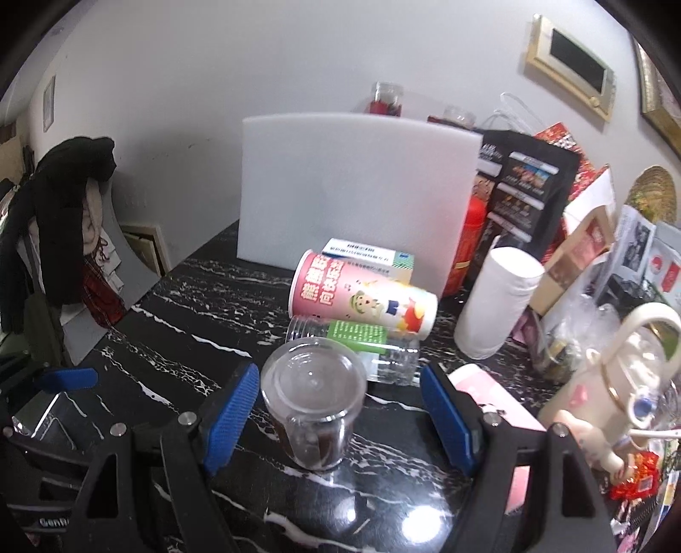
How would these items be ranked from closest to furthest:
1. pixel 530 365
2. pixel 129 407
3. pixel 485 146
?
pixel 129 407
pixel 530 365
pixel 485 146

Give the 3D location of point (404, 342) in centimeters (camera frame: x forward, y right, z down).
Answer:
(24.3, 6.4, 4.6)

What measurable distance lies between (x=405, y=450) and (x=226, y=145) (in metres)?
0.723

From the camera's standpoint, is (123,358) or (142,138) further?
(142,138)

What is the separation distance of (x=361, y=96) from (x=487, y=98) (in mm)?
255

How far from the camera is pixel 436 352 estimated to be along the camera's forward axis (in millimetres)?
310

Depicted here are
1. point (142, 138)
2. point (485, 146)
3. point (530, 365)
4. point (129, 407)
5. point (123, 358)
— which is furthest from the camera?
point (142, 138)

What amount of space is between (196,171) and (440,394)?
0.797 metres

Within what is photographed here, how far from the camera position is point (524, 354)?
0.997 feet

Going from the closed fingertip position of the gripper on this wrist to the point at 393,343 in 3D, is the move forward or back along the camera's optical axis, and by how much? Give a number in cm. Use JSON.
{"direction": "forward", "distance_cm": 11.2}

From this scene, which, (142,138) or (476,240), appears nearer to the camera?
(476,240)

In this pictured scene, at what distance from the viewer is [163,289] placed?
37.0 centimetres

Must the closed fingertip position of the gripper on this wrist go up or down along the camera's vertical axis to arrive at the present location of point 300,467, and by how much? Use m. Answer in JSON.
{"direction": "down", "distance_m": 0.118}

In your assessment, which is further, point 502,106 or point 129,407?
point 502,106

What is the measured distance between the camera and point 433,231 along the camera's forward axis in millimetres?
319

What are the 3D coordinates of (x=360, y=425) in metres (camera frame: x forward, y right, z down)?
(0.233, 0.021, 0.128)

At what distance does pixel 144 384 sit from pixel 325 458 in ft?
0.764

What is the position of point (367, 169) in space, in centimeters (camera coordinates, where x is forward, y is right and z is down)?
(30.9, 3.8, -16.0)

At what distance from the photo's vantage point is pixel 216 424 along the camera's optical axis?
7.4 centimetres

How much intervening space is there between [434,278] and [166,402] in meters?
0.378

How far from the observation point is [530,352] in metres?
0.298

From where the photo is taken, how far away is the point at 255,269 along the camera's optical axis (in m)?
0.426

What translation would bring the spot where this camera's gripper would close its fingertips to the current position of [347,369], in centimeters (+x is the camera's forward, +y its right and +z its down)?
(1.6, 0.4, 0.7)

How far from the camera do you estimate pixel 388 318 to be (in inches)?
11.19

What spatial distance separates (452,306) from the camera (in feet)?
1.250

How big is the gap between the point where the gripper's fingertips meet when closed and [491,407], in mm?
142

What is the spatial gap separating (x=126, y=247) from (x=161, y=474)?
0.887 meters
